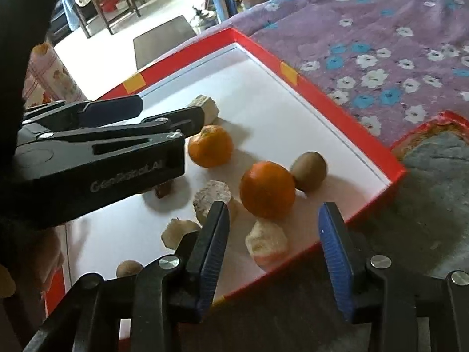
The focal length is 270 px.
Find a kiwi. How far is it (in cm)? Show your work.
Location: (310, 170)
Edge pixels: (296, 159), (321, 184)
Apparent size = √((321 - 296)² + (184 - 159)²) = 35 px
Real size ≈ 2.3 cm
Depth = focal length × real size / apparent size = 270 × 2.3 / 35 = 17.7 cm
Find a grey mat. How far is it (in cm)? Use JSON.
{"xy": [466, 203], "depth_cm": 15.1}
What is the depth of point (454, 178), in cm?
16.3
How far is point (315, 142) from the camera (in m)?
0.206
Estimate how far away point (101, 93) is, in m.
1.734
